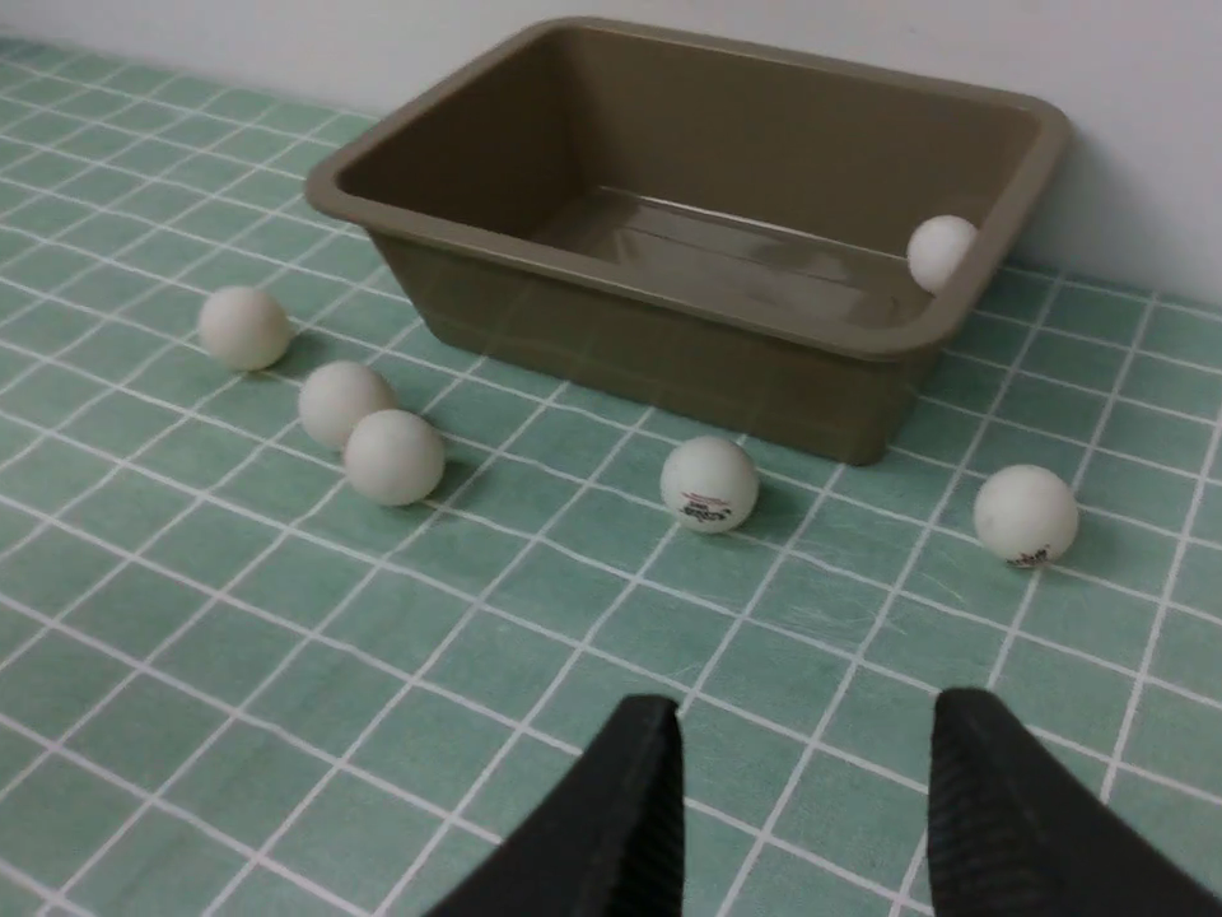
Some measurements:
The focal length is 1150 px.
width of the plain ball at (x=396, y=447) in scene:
4.0 cm
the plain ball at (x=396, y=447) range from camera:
48.0 cm
